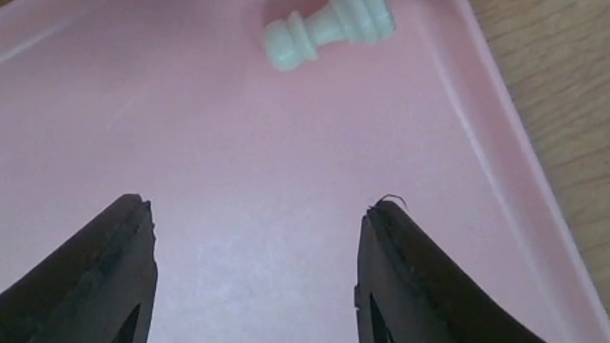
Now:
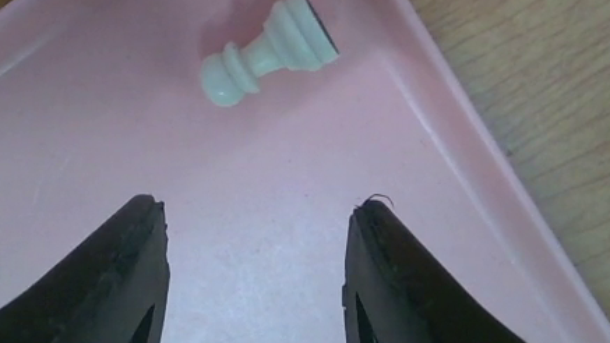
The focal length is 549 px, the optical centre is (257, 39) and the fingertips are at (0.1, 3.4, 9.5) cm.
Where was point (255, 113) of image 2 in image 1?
[306, 80]
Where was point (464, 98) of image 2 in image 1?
[500, 85]
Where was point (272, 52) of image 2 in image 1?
[337, 23]
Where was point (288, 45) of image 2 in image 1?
[353, 18]
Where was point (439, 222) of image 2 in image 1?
[458, 203]
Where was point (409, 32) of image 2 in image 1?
[460, 20]
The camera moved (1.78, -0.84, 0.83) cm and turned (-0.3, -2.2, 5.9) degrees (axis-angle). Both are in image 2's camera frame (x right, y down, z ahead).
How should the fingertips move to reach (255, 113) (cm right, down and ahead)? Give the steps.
Match in image 1: (306, 80)
Lens distortion: small
Corrected for the turn = (306, 80) rotated by (0.3, 2.2, -5.9) degrees = (331, 71)
Disparity in x = 331 − 255 = 76 px
Pixels from centre = 331 − 257 = 74 px
Depth = (focal length × move right − pixels from centre × move ahead) / disparity = (549 × 1.78 − 74 × 0.83) / 76 = (977.22 − 61.42) / 76 = 915.8 / 76 = 12.0 cm
Right of the camera = (x − centre x) × depth / focal length = (255 − 257) × 12.0 / 549 = 0.0 cm
Down from the camera = (y − centre y) × depth / focal length = (113 − 39) × 12.0 / 549 = 1.6 cm
From the fingertips = (right, down, depth) − fingertips = (0.0, 1.6, 12.0) − (0.1, 3.4, 9.5) = (-0.1, -1.8, 2.5) cm
Would closing now pinch that exact spot? no
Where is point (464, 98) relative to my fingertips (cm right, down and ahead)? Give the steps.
Match in image 1: (500, 85)
Lens distortion: small
Corrected for the turn = (500, 85) rotated by (0.3, 2.2, -5.9) degrees = (529, 56)
Disparity in x = 529 − 464 = 65 px
Pixels from centre = 529 − 257 = 272 px
Depth = (focal length × move right − pixels from centre × move ahead) / disparity = (549 × 1.78 − 272 × 0.83) / 65 = (977.22 − 225.76) / 65 = 751.46 / 65 = 11.6 cm
Right of the camera = (x − centre x) × depth / focal length = (464 − 257) × 11.6 / 549 = 4.4 cm
Down from the camera = (y − centre y) × depth / focal length = (98 − 39) × 11.6 / 549 = 1.2 cm
From the fingertips = (right, down, depth) − fingertips = (4.4, 1.2, 11.6) − (0.1, 3.4, 9.5) = (4.3, -2.2, 2.1) cm
Would closing now pinch that exact spot? no
